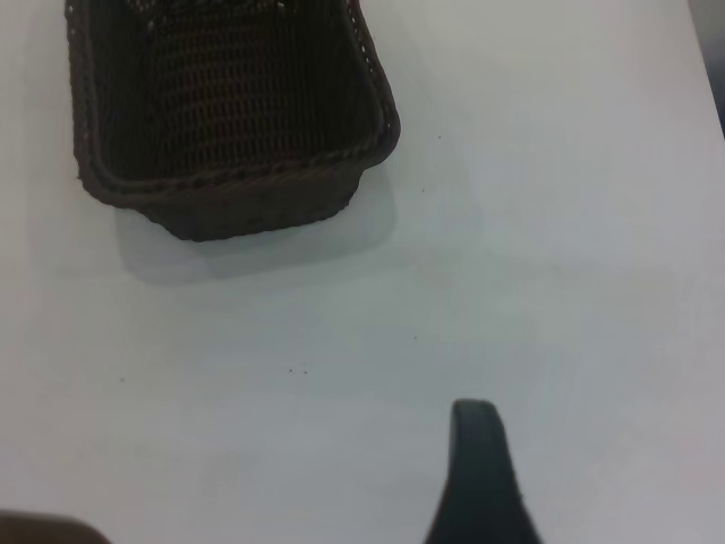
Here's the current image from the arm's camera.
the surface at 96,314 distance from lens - 19 inches
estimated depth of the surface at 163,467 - 17 inches
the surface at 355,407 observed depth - 18 inches
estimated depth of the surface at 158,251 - 20 inches
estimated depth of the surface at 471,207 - 21 inches
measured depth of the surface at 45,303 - 19 inches
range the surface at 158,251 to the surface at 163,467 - 6 inches
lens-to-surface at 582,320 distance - 19 inches
